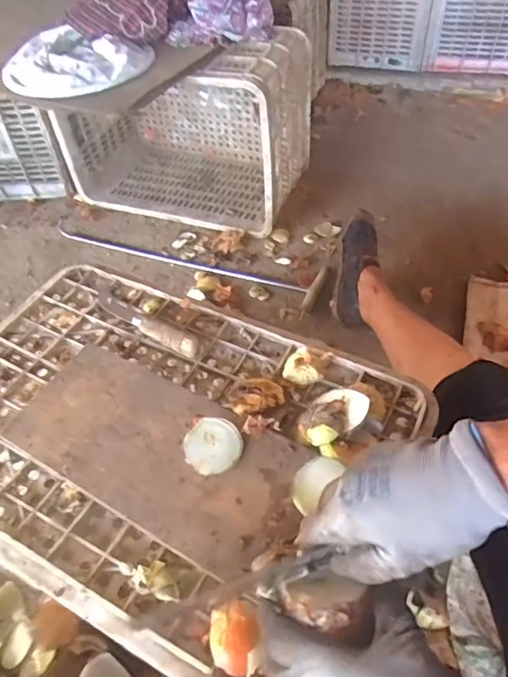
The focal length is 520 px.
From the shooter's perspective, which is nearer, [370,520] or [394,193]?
[370,520]

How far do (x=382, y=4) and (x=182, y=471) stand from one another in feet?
4.718

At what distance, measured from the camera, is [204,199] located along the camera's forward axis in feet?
4.027

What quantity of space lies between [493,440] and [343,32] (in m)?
1.441

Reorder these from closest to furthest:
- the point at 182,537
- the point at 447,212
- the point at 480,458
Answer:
the point at 480,458 → the point at 182,537 → the point at 447,212

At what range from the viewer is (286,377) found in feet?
1.817

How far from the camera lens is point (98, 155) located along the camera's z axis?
4.036 feet

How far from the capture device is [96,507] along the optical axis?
18.57 inches

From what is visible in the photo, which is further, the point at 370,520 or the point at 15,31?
the point at 15,31

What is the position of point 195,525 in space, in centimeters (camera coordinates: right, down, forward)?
(-4.8, 15.5, 43.2)

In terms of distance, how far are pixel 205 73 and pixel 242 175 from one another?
36.5cm

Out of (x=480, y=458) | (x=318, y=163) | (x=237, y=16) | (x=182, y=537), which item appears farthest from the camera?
(x=318, y=163)

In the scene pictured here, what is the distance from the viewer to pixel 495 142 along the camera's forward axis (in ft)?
4.475

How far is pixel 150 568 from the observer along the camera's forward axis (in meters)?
0.432

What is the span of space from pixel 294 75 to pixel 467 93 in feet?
2.405

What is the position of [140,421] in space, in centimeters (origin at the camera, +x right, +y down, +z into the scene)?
(-10.7, 7.8, 48.9)

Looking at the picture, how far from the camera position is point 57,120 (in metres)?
1.101

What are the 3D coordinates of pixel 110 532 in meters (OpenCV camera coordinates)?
(-0.127, 0.172, 0.459)

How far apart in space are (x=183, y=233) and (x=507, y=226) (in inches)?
28.03

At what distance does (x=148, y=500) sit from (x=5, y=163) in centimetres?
100.5

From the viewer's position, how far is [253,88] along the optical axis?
89.2 centimetres

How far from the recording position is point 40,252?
112.5 centimetres

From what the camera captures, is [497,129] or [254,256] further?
[497,129]
